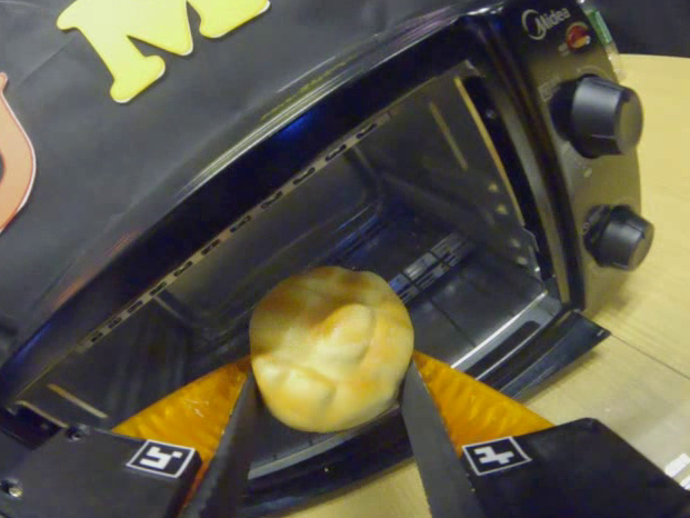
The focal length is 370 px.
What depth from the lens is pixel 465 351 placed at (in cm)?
20.1

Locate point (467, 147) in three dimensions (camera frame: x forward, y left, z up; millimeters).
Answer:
(155, -59, 59)

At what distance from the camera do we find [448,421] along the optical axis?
0.092 metres

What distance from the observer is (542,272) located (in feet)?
0.592

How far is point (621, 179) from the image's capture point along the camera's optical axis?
5.37 inches

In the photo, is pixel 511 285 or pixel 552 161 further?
pixel 511 285

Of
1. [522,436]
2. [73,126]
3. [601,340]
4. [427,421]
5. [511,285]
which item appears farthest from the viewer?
[73,126]

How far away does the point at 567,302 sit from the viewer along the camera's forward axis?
0.594 feet

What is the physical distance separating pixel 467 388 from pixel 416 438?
2.6 centimetres

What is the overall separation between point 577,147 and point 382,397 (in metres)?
0.134

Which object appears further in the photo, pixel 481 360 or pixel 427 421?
pixel 481 360

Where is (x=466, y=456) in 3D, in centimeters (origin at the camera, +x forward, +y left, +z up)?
(7.0, -3.0, -5.5)

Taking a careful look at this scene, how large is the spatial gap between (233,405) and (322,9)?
69.6 centimetres

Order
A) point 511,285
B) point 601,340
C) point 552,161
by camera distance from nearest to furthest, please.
1. point 552,161
2. point 601,340
3. point 511,285

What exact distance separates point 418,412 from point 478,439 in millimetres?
31

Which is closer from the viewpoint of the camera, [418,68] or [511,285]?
[418,68]

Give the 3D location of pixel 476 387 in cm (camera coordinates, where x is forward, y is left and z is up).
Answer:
(11.3, -4.6, -5.2)

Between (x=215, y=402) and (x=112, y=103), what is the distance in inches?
24.72

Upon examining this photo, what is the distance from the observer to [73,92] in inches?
16.93

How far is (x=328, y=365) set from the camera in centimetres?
11.9

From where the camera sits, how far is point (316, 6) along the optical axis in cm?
49.6

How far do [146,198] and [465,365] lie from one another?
582 mm

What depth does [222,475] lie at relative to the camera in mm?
70
